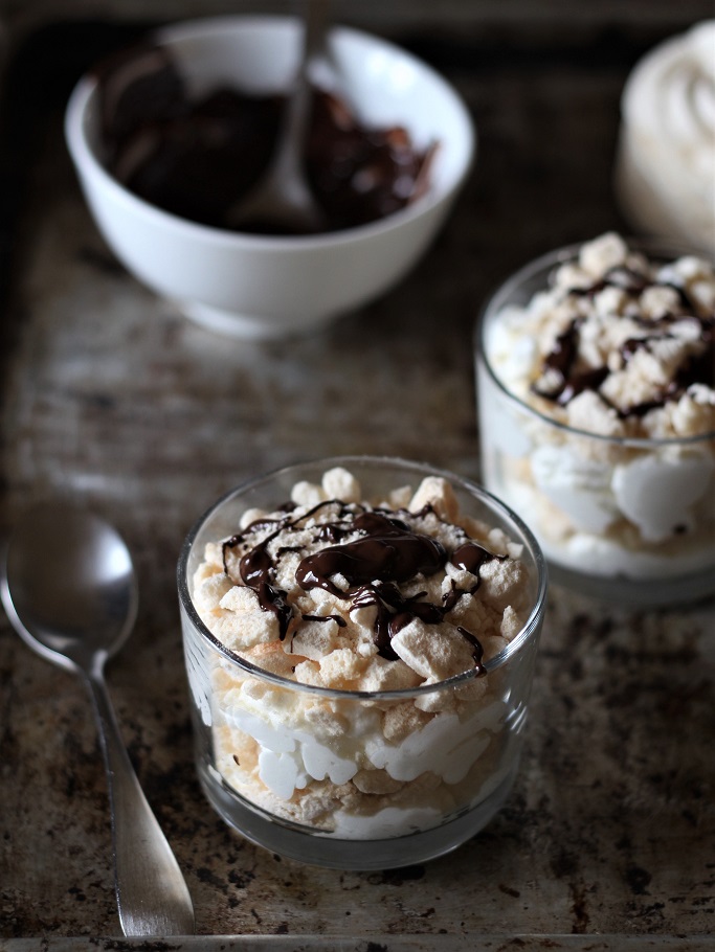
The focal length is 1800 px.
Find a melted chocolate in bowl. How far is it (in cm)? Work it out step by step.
Pixel: (244, 146)
Endpoints: (103, 118), (426, 184)
Apparent size = √((426 − 103)² + (184 − 118)²) = 330 px
Real size ≈ 11.1 cm
Depth = focal length × real size ÷ apparent size = 1800 × 11.1 ÷ 330 = 60.5 cm
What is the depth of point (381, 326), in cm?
59.1
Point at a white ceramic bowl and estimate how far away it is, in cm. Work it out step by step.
Pixel: (278, 262)
Endpoints: (109, 243), (467, 114)
Apparent size = √((467 − 109)² + (243 − 114)²) = 381 px
Real size ≈ 11.8 cm
Depth = focal length × real size ÷ apparent size = 1800 × 11.8 ÷ 381 = 55.7 cm
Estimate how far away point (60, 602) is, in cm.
47.2
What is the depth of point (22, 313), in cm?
58.3
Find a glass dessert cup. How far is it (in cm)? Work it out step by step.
Pixel: (348, 732)
Endpoints: (275, 472), (407, 864)
Apparent size = √((407 − 275)² + (864 − 472)²) = 414 px
Real size ≈ 9.2 cm
Depth = focal length × real size ÷ apparent size = 1800 × 9.2 ÷ 414 = 40.0 cm
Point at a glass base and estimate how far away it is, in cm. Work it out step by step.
Pixel: (341, 847)
Endpoints: (213, 807), (473, 835)
Apparent size = √((473 − 213)² + (835 − 807)²) = 262 px
Real size ≈ 6.0 cm
Depth = focal length × real size ÷ apparent size = 1800 × 6.0 ÷ 262 = 41.2 cm
